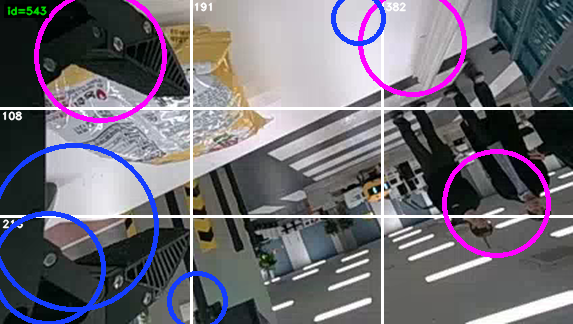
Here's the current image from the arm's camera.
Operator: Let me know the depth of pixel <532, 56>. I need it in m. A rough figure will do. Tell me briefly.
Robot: 0.4 metres.
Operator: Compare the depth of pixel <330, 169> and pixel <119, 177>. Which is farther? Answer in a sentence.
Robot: Pixel <330, 169> is the farther one.
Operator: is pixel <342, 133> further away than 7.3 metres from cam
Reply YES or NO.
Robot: NO
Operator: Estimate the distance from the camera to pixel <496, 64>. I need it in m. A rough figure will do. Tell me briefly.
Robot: Somewhere near 3.3 metres.
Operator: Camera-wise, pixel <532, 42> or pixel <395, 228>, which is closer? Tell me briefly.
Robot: Pixel <532, 42>, it seems.
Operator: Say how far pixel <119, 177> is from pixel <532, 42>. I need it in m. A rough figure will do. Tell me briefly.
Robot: Straight line: 0.7 metres.
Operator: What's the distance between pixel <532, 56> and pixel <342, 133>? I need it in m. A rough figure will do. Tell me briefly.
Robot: Straight line: 3.2 metres.
